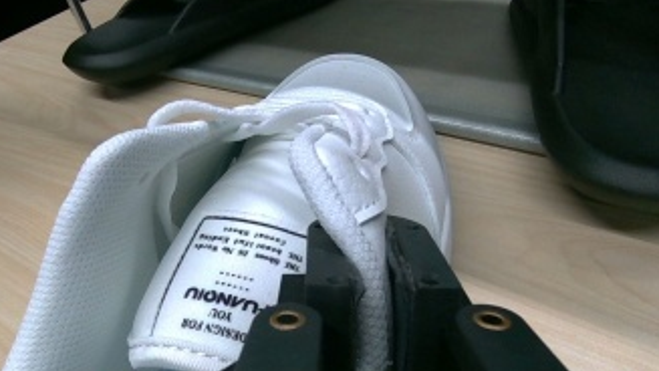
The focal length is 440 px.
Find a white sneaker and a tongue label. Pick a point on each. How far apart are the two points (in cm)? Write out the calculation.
White sneaker: at (337, 164), depth ≈ 10.1 cm
Tongue label: at (240, 255), depth ≈ 9.7 cm
Offset in the image plane ≈ 3.0 cm
Depth offset = 10.1 - 9.7 = 0.4 cm
Distance = sqrt(offset in the image plane^2 + depth offset^2) = sqrt(3.0^2 + 0.4^2) = 3.0 cm
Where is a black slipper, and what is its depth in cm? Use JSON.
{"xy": [637, 61], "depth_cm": 24.8}
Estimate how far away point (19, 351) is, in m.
0.083
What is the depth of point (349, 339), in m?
0.076
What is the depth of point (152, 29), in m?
0.347
